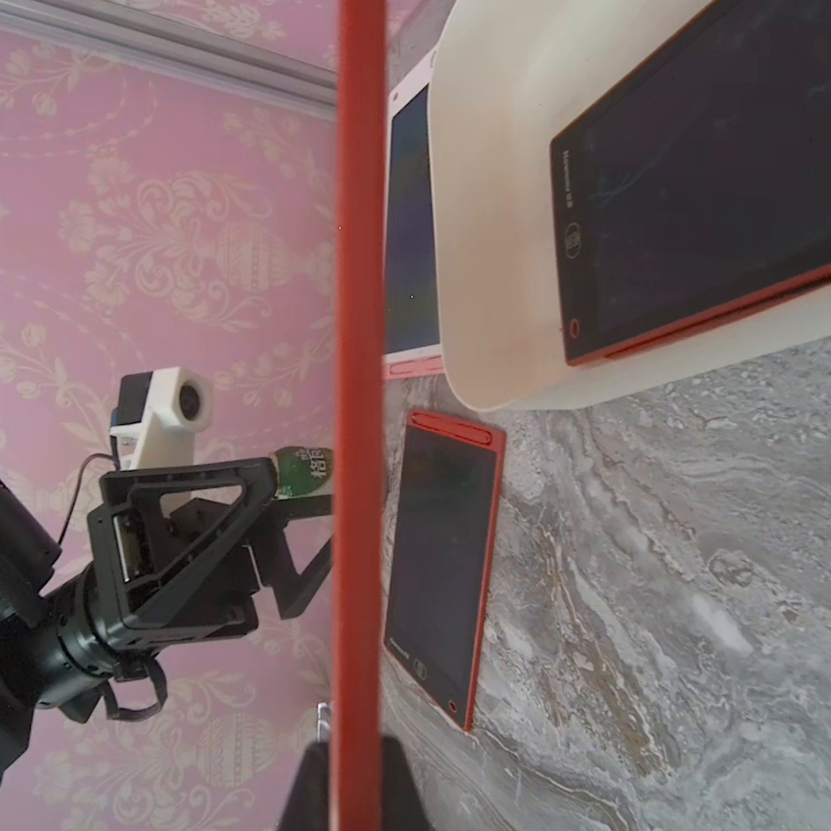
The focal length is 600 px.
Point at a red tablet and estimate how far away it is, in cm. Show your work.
Location: (453, 453)
Edges: (425, 690), (457, 418)
Size in the image = √((457 - 425)² + (690 - 418)²) = 274 px
Physical size ≈ 22.3 cm
Distance from the camera = focal length · physical size / size in the image = 600 · 22.3 / 274 = 48.8 cm
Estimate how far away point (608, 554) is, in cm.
35.1
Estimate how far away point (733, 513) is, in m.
0.28
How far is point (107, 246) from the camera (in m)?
0.67
